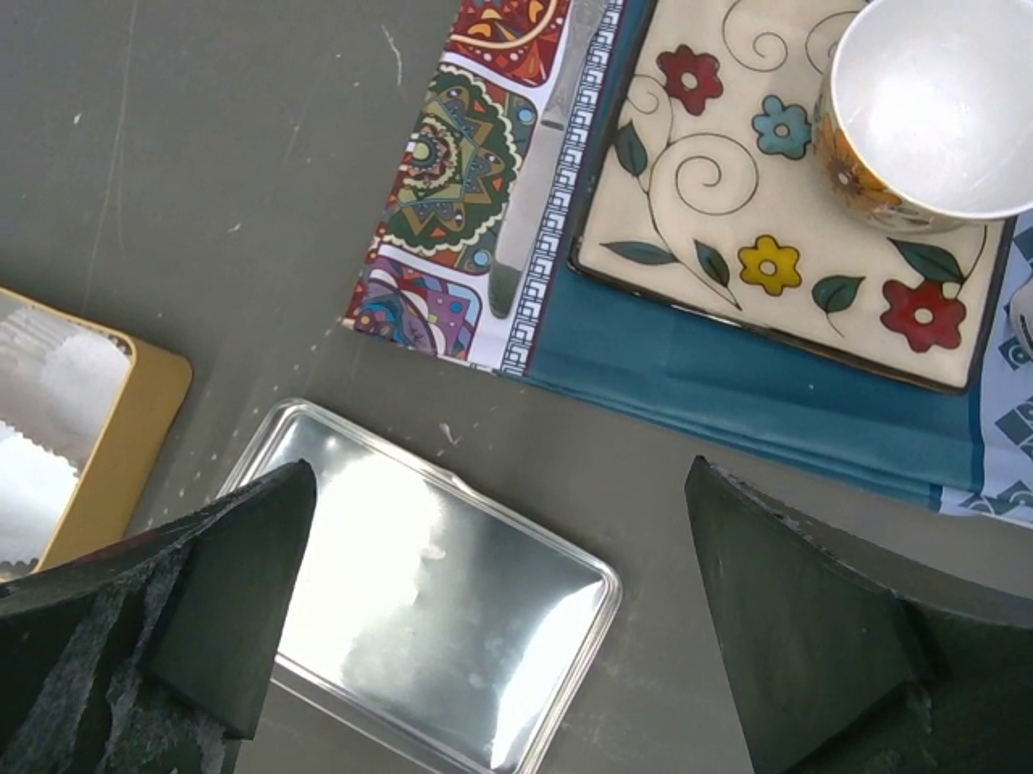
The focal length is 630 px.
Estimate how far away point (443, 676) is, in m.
0.301
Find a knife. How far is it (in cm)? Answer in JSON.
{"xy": [533, 194], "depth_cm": 33.9}
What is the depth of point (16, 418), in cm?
28.8
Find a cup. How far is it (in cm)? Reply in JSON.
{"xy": [936, 105], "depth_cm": 32.5}
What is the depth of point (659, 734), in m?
0.298
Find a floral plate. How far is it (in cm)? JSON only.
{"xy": [759, 226], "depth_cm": 33.0}
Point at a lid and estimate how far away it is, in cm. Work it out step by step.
Position in the image: (428, 631)
Edges: (331, 718), (461, 480)
Span in the image = sqrt((461 - 331)^2 + (718 - 480)^2) = 271 px
Actual span ≈ 12.8 cm
Distance = focal length * actual span / span in the image = 630 * 12.8 / 271 = 29.8 cm
